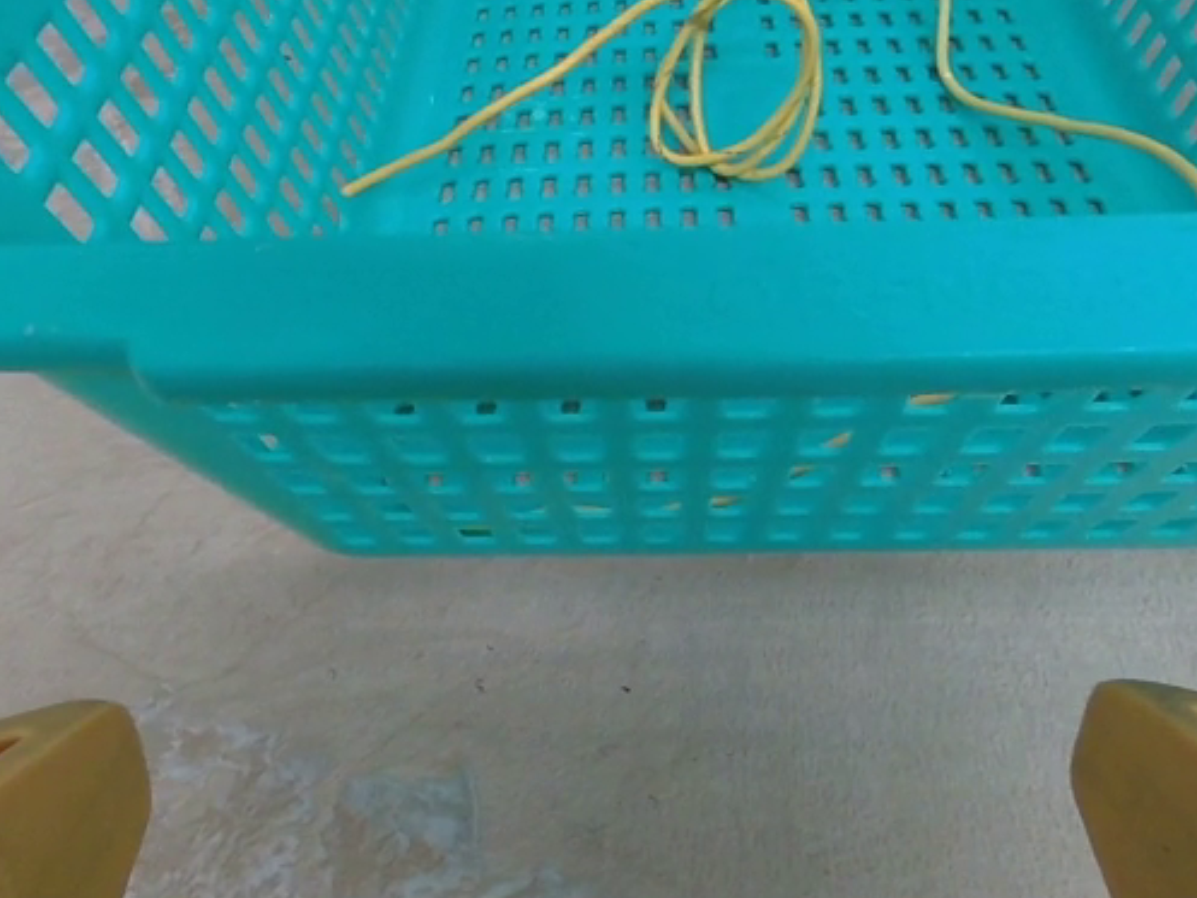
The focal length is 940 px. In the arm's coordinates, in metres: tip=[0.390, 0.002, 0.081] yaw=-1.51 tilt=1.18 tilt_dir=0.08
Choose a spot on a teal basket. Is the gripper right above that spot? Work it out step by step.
Teal basket: at (124, 58)
Going straight down, the gripper lands at: (624, 896)
Offset right in the image: about -0.079 m
Offset up in the image: about 0.108 m
Image right, in the arm's axes = (cos(yaw), sin(yaw)) = (cos(-1.51), sin(-1.51)) = (0.061, -0.998)
Image up, in the arm's axes = (-sin(yaw), cos(yaw)) = (0.998, 0.061)
Move = offset right * image right + offset up * image up = -0.079 * (0.061, -0.998) + 0.108 * (0.998, 0.061) = (0.103, 0.085) m
New position = tip + move = (0.390, 0.002) + (0.103, 0.085) = (0.493, 0.087) m
Distance to move = sqrt(0.103^2 + 0.085^2) = 0.134 m
Lined up (within 0.02 m)? 0.134 >= 0.02, so no
